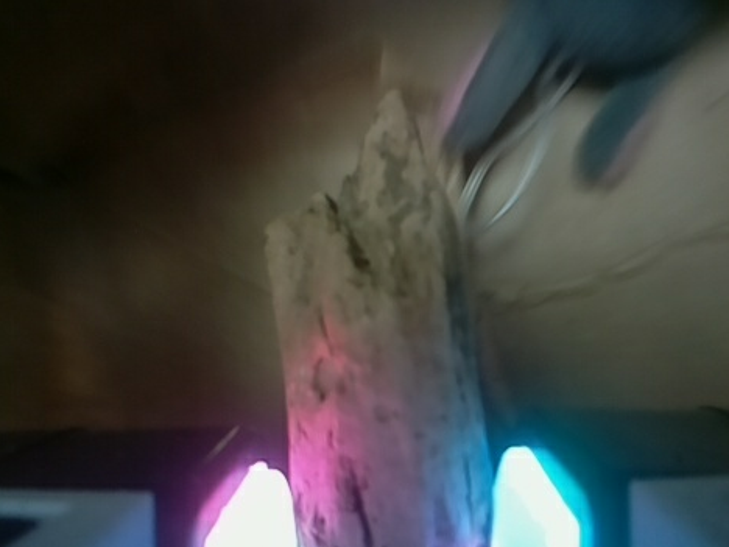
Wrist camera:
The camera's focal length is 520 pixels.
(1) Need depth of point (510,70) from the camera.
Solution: around 11.2 cm
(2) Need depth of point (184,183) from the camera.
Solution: around 13.7 cm
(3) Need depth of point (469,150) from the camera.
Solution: around 12.0 cm
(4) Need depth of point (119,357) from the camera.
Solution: around 14.5 cm
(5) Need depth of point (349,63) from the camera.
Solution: around 12.5 cm
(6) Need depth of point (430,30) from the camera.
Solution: around 11.9 cm
